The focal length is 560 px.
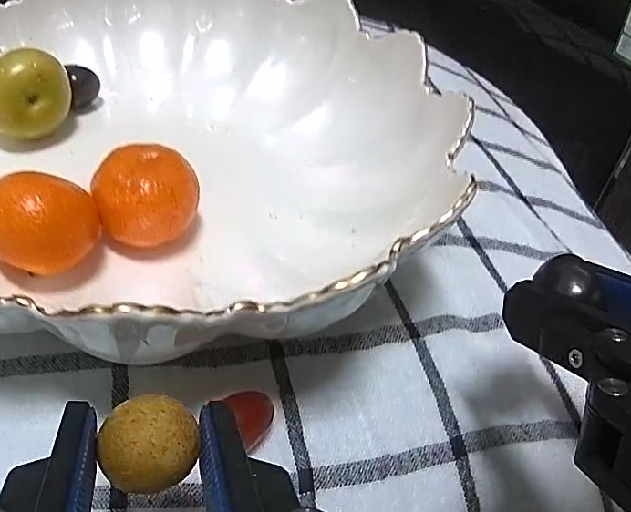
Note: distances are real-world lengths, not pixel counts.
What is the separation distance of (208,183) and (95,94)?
93 millimetres

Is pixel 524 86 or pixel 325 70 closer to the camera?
pixel 325 70

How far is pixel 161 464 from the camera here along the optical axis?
10.4 cm

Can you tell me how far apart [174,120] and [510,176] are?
20.2cm

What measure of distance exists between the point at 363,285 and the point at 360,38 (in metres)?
0.196

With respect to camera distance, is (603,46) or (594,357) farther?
(603,46)

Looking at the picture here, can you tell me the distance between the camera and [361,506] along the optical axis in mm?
172

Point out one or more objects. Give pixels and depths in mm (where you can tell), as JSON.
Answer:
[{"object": "small dark fruit", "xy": [81, 85], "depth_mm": 278}, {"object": "green fruit", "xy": [26, 92], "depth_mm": 238}, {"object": "oranges", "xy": [42, 222], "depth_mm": 180}, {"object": "bowl", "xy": [335, 203], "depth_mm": 264}, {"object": "red fruit", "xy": [248, 416]}]

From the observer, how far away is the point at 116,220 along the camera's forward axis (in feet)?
0.675

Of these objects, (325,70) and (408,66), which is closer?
(408,66)

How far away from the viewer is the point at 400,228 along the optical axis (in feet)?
0.716

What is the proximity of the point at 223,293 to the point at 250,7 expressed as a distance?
20.0cm

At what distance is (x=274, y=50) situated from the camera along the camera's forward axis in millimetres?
323

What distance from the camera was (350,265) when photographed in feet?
0.721

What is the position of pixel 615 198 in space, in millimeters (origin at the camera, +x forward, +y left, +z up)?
(521, -317, 59)

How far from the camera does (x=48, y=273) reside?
0.620 ft

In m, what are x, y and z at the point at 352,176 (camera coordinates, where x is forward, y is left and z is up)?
(0.275, -0.019, 0.039)

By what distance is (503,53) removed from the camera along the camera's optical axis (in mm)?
545
